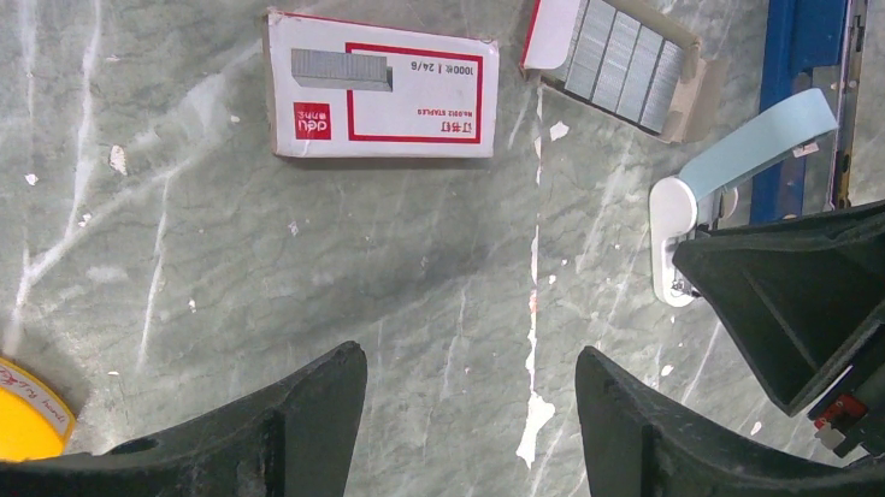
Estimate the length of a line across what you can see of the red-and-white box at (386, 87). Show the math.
Physical span ~ 6.8 cm
Opposite edges: (268, 82), (496, 93)
Span in pixels = sqrt((496 - 268)**2 + (93 - 82)**2) = 228 px
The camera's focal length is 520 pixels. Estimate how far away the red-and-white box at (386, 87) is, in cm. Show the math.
Distance = focal length * physical span / span in pixels = 520 * 6.8 / 228 = 15.5 cm
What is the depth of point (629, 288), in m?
0.245
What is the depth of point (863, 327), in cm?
14.4
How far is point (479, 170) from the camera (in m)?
0.192
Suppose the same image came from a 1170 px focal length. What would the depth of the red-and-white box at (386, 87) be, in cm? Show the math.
Distance = focal length * physical span / span in pixels = 1170 * 6.8 / 228 = 34.9 cm
